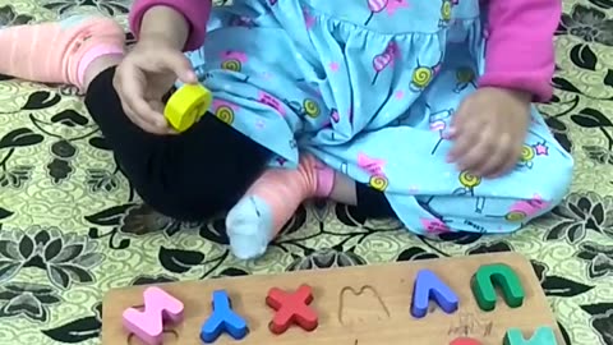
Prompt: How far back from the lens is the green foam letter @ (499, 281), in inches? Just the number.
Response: 57.7

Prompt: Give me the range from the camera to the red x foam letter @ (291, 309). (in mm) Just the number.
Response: 1429

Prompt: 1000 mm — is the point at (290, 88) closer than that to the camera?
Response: nope

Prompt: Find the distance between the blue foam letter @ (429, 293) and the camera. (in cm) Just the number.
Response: 144.9

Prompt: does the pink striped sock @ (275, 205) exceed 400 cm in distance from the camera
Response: nope

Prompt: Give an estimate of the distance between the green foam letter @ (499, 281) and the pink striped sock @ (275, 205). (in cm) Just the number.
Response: 19.2

